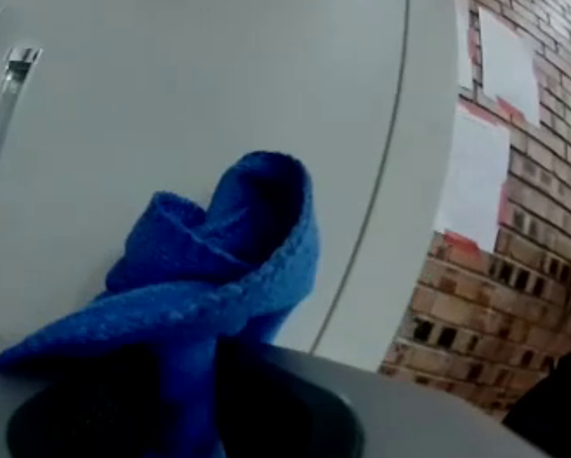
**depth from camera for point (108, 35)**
9.9 cm

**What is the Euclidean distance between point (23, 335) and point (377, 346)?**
18.5 cm

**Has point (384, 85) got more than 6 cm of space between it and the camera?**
yep

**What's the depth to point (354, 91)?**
11.2 cm

